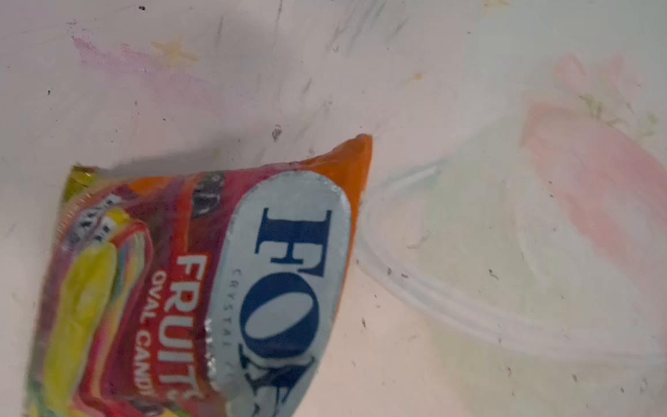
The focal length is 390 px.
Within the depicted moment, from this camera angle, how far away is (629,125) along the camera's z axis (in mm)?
291

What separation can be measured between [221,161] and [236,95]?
0.035 meters

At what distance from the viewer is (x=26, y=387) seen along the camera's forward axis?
0.472 feet

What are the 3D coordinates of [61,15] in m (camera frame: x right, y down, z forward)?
(-0.138, -0.092, 0.178)

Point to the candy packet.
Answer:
[172, 330]

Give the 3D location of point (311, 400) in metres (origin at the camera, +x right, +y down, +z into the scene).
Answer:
(-0.012, 0.089, 0.187)

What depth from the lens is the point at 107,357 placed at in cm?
10.7

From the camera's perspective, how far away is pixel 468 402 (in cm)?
21.8

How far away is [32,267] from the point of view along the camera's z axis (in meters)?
0.153

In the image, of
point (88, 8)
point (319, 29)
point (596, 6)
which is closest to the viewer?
point (88, 8)

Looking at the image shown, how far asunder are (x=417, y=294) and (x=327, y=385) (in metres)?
0.066

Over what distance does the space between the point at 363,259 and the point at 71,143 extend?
157 mm

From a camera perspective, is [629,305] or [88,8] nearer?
[88,8]

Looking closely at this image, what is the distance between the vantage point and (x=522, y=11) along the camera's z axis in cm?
27.7

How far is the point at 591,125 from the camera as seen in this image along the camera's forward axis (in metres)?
0.280

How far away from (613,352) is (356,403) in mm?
162

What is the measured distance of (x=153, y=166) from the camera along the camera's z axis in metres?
0.180

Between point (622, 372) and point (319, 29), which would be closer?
point (319, 29)
